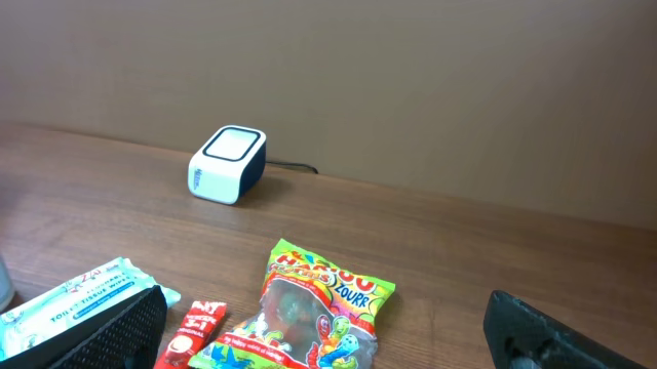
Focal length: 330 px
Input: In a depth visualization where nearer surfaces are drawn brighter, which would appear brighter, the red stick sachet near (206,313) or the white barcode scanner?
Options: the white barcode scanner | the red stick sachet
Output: the red stick sachet
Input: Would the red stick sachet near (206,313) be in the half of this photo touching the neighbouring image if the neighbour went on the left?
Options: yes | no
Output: yes
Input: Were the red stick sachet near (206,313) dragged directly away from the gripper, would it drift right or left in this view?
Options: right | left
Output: left
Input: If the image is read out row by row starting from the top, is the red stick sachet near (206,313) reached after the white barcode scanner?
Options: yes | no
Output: yes
